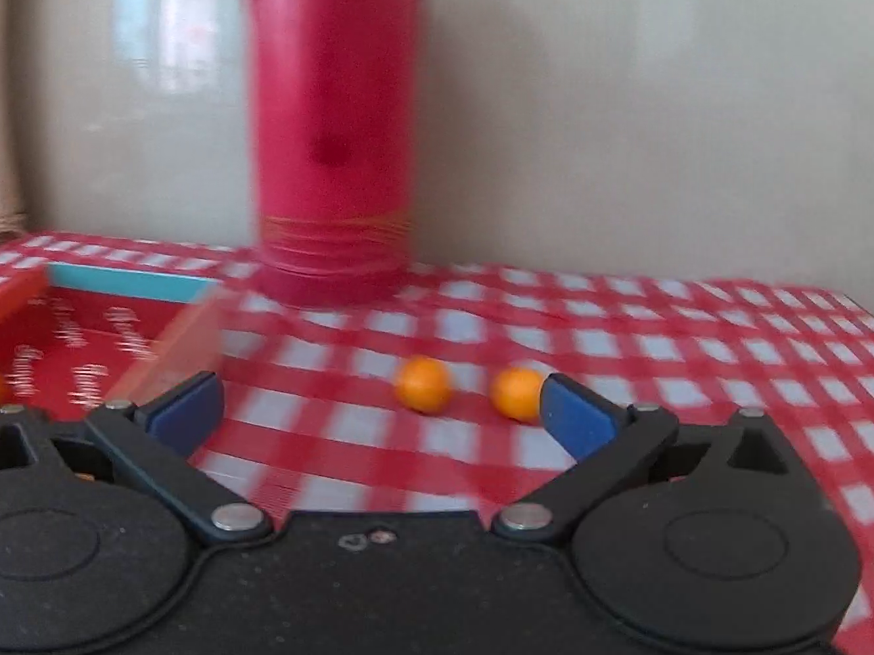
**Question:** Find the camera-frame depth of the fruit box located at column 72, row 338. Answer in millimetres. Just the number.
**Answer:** 325

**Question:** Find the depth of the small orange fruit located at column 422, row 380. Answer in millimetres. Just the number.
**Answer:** 272

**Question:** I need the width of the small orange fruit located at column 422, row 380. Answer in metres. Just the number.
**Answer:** 0.034

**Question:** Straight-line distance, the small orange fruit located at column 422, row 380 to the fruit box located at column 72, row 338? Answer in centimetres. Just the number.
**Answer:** 27.2

